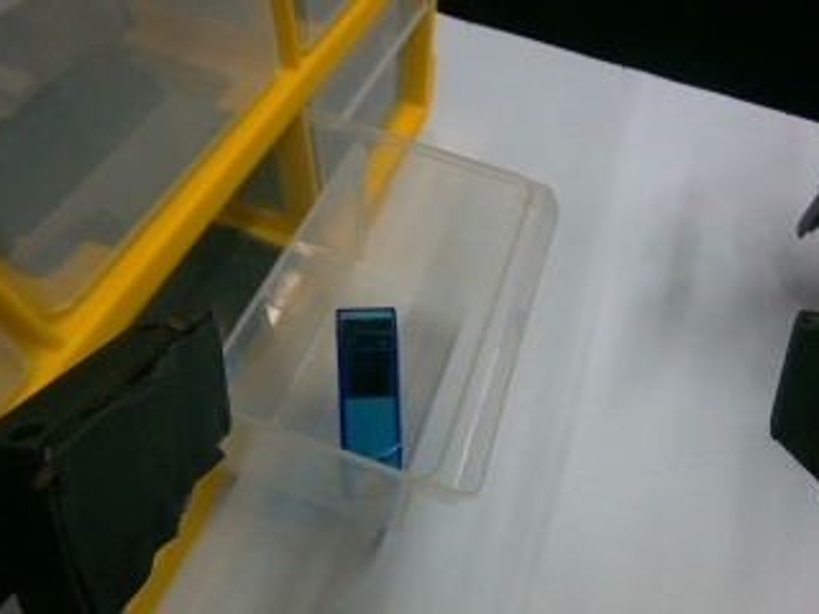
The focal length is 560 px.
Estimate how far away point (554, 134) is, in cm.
37.7
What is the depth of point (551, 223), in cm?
19.9
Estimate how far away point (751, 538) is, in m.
0.242
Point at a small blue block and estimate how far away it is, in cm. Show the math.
Location: (367, 385)
Edge pixels: (339, 390), (398, 387)
Size in the image = √((398 - 339)² + (390 - 387)²) = 59 px
Physical size ≈ 2.1 cm
Distance from the camera = focal length · physical size / size in the image = 560 · 2.1 / 59 = 19.9 cm
